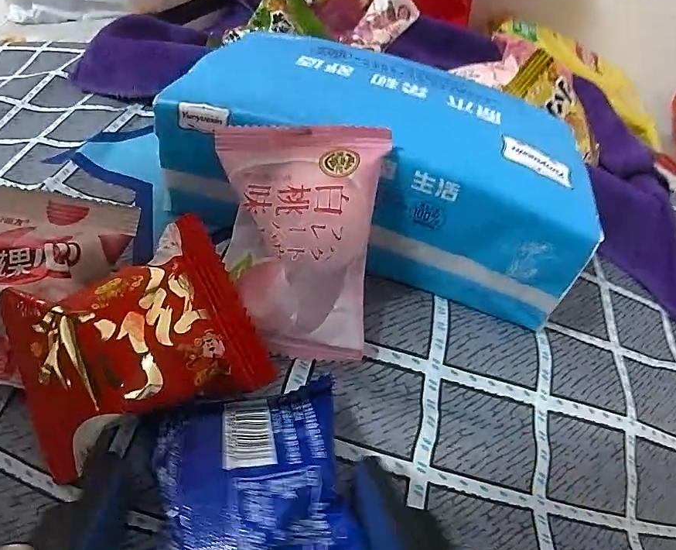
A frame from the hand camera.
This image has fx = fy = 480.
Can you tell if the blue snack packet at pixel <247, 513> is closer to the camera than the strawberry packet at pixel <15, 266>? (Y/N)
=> Y
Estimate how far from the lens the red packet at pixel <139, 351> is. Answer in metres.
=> 0.110
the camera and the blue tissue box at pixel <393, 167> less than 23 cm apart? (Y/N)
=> Y
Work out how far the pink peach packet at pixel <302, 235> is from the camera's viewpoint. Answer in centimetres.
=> 13.3
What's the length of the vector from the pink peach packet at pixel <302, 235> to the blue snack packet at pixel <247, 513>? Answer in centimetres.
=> 7.5
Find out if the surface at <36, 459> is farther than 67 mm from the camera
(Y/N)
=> Y
